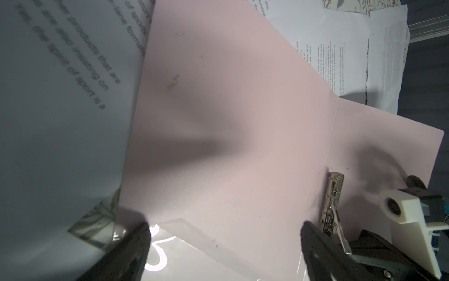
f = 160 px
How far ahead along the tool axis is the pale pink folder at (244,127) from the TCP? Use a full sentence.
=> Along where the gripper points, the separation between its tips and the pale pink folder at (244,127) is 58 mm.
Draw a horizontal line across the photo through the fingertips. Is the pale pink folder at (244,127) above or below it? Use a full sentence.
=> The pale pink folder at (244,127) appears above the fingertips in the photo.
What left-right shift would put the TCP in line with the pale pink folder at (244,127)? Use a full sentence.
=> The lateral shift required before the jaws line up with the pale pink folder at (244,127) is 17 mm right.
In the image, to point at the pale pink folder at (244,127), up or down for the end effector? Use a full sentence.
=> In the camera picture, the vertical way to aim at the pale pink folder at (244,127) is up.
